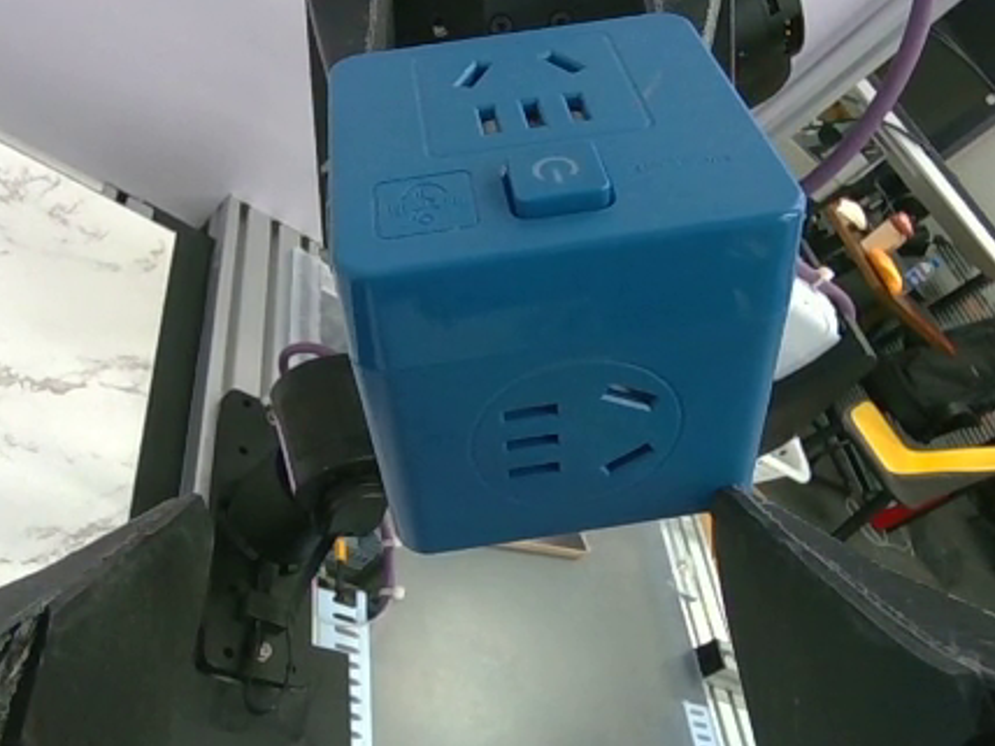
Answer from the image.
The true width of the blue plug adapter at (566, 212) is 5.5 cm.
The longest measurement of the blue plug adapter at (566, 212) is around 7.6 cm.
